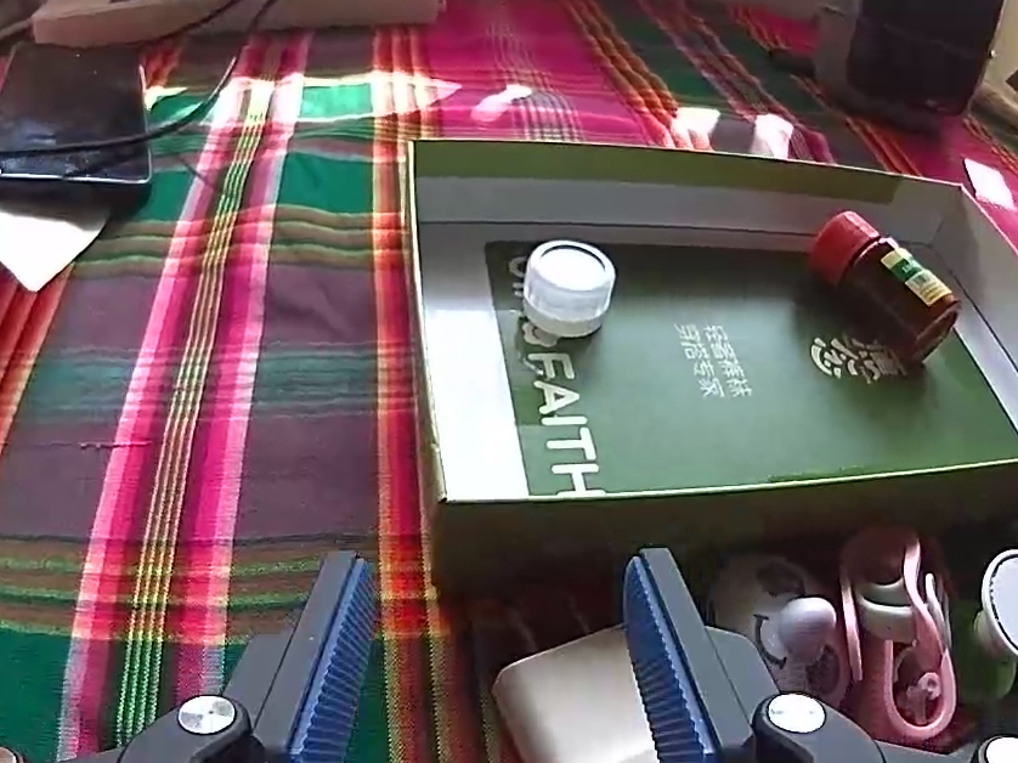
If a detector's box slid from the power strip onto the white rounded-corner block located at (571, 706) by mistake, did it slide right or left?
=> right
Of two statements, 'the power strip is left of the centre' and 'the power strip is right of the centre', which is true, the second or the first?
=> the first
When packing a bag, which of the white cap located at (571, 278) or the box located at (727, 410) is the bulkier item to fit in?
=> the box
Would a student be correct in claiming the camera is closer to the power strip than to the white rounded-corner block located at (571, 706)?
=> no
Plotting raw top-origin pixel (x, y) centers on a standard y-up chart, which point sits nearer the chart's bottom, the power strip or the white cap located at (571, 278)?
=> the power strip
